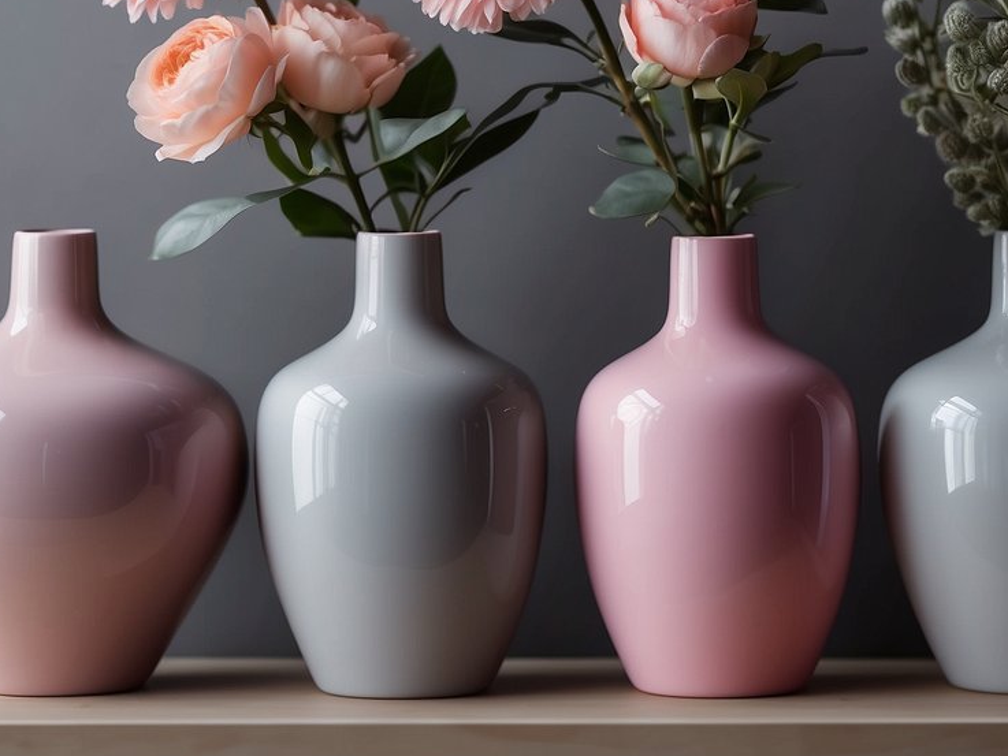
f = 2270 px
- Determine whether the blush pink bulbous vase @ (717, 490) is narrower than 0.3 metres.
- yep
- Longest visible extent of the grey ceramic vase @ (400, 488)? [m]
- 0.215 metres
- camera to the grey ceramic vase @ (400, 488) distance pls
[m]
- 1.046 metres
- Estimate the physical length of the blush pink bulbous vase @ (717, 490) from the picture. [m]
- 0.214 metres
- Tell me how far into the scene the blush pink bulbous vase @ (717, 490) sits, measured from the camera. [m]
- 1.050 metres
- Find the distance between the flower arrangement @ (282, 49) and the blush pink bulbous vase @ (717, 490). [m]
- 0.290 metres
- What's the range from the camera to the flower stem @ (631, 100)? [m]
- 1.105 metres
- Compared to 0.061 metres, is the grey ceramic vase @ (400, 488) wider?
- yep
